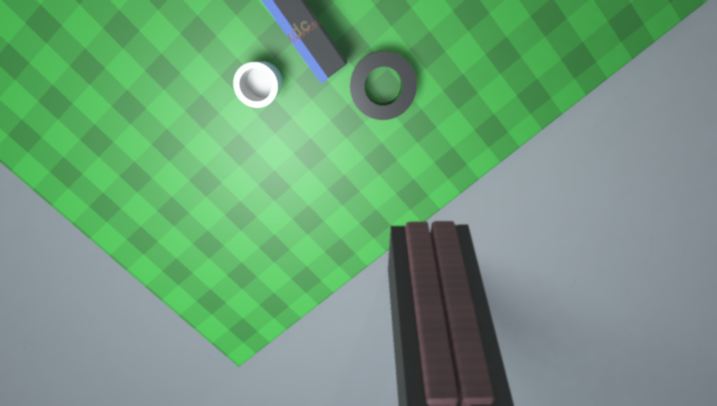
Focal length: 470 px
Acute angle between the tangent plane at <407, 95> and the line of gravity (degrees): 90
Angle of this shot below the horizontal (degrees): 71
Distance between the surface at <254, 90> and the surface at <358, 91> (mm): 92
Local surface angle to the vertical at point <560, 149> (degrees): 90
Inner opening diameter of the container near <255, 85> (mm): 27
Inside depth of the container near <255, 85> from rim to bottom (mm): 27
